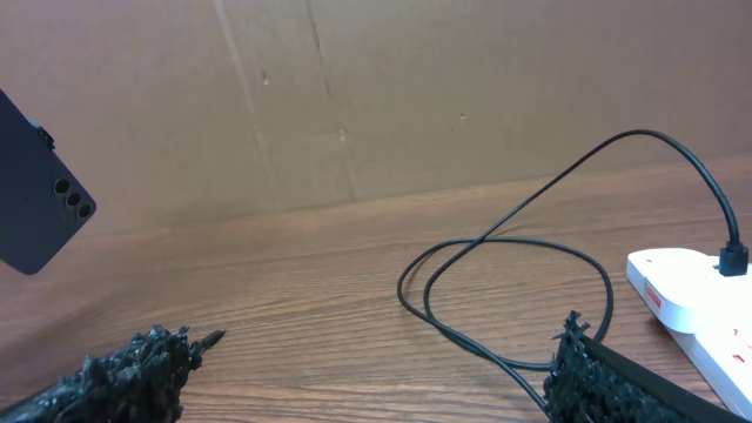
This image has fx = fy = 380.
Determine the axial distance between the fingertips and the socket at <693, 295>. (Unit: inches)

About 5.5 in

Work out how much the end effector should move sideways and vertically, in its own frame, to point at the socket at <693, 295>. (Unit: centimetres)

Right by 21.9 cm, down by 8.9 cm

